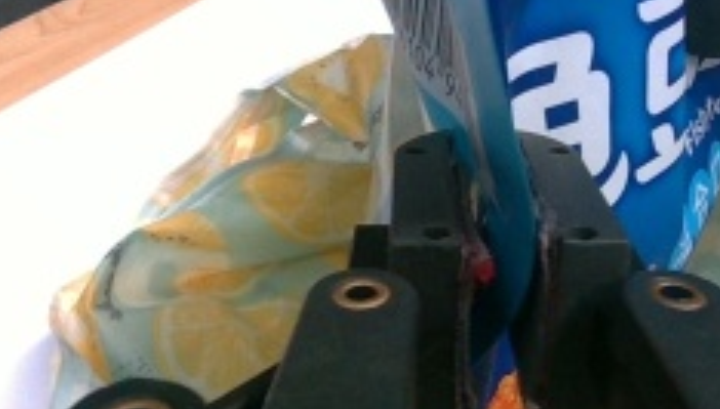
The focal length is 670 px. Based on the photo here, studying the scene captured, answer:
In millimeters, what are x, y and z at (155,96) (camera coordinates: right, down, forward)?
(-99, -53, 336)

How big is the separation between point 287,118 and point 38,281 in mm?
111

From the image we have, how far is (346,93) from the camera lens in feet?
0.762

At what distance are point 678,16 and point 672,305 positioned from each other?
85 millimetres

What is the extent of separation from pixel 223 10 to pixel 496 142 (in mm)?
344

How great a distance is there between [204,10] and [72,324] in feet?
0.807

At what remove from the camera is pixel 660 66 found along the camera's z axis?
0.430ft

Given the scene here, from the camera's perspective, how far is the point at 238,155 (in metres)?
0.232

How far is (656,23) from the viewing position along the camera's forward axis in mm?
124

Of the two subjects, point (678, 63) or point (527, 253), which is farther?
point (678, 63)

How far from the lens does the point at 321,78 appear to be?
236 millimetres

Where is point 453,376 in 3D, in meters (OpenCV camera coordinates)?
(0.011, 0.021, 0.080)

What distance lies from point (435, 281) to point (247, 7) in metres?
0.353

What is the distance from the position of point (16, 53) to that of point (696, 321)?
406mm

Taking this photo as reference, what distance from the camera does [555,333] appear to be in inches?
2.96

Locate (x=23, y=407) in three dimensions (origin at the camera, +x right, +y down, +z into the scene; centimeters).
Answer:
(-10.4, 6.3, 22.1)

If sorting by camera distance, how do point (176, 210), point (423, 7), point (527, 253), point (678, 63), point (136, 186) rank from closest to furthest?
point (527, 253) < point (423, 7) < point (678, 63) < point (176, 210) < point (136, 186)

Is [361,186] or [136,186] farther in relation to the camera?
[136,186]

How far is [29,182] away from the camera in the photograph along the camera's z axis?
29.0cm

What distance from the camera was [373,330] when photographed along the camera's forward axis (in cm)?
6.5

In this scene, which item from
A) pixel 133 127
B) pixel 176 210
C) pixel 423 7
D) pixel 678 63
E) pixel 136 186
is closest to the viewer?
pixel 423 7

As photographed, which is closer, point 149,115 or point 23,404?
point 23,404

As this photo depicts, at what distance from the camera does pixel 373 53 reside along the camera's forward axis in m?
0.230
